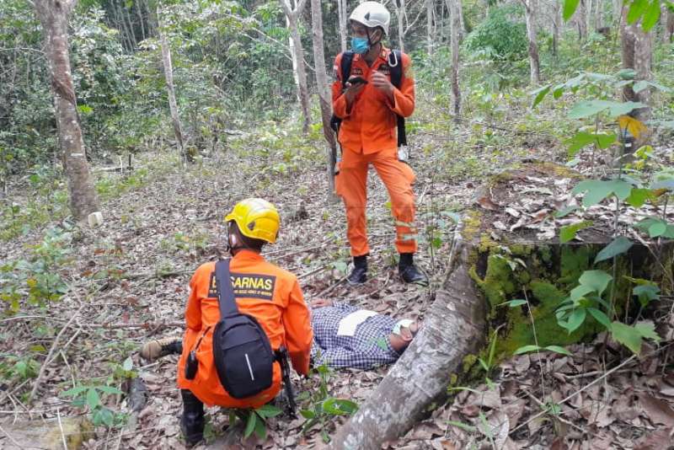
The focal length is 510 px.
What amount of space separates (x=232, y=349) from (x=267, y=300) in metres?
0.37

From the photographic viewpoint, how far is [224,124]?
13.3 m

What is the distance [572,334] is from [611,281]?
446 mm

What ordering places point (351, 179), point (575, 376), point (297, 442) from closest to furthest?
point (575, 376) → point (297, 442) → point (351, 179)

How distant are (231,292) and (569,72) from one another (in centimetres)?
1296

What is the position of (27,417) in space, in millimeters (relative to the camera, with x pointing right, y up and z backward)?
(-2114, -1314, -3471)

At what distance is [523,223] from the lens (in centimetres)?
280

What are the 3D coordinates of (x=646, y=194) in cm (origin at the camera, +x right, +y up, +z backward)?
(119, 12, -195)

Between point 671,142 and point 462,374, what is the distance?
5.52m

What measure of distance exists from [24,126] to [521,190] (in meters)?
15.1

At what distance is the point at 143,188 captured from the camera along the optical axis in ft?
35.7

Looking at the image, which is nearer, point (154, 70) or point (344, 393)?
point (344, 393)

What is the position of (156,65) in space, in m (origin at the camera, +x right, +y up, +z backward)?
(-5.13, 4.53, -14.42)

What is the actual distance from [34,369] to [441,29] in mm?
22416

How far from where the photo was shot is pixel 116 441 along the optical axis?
3.25 meters

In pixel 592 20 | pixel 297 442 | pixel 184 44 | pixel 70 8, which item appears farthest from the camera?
pixel 592 20

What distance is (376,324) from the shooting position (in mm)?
3594

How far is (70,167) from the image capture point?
8.02 metres

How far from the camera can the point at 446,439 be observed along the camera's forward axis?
245cm

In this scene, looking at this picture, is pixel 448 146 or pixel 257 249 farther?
pixel 448 146

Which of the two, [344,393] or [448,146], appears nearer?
[344,393]

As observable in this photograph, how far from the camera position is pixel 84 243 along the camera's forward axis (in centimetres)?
735

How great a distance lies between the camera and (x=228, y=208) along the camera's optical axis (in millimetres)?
8258
